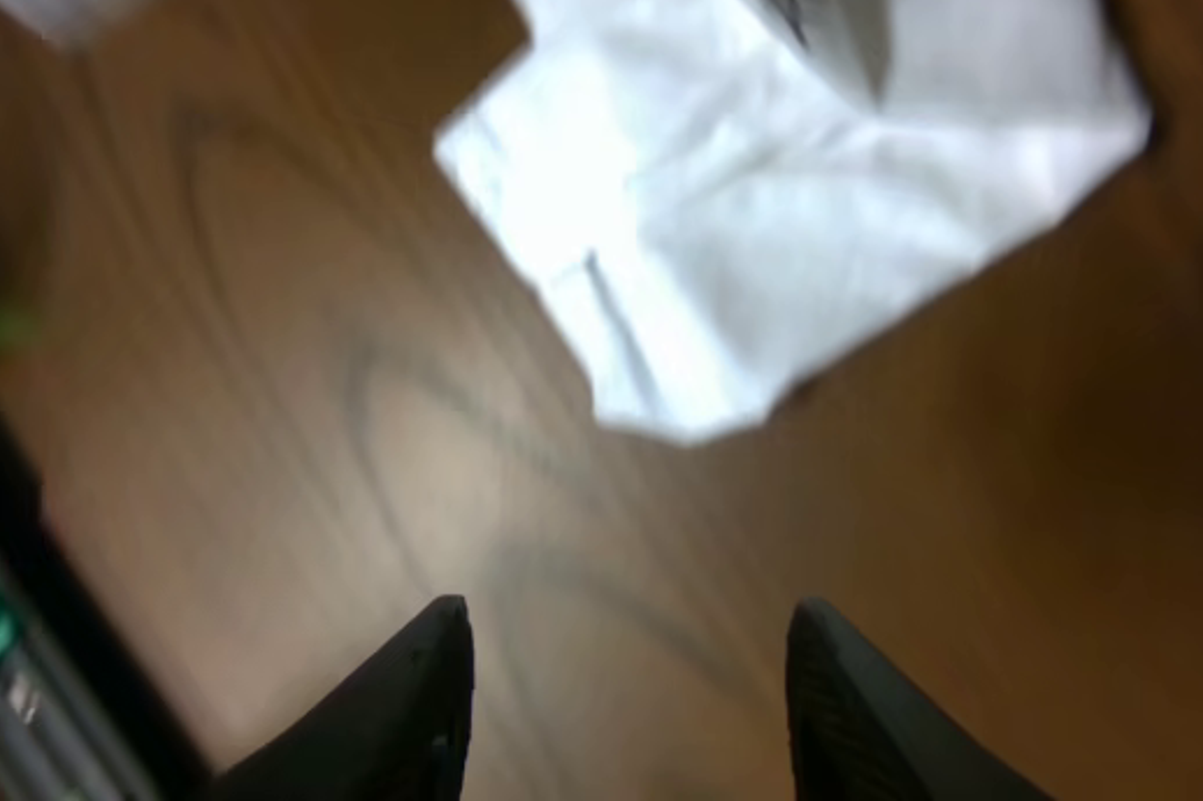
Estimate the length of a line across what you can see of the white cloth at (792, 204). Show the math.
Actual span: about 18.8 cm
Edge pixels: (470, 204), (1076, 204)
Span in pixels = 1076 - 470 = 606 px
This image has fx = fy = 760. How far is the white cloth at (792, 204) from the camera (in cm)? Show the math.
Depth = focal length * actual span / span in pixels = 760 * 18.8 / 606 = 23.6 cm
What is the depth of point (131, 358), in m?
0.29
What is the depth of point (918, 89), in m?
0.22
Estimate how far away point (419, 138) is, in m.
0.26
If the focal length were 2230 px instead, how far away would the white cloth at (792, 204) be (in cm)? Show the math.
Depth = focal length * actual span / span in pixels = 2230 * 18.8 / 606 = 69.2 cm
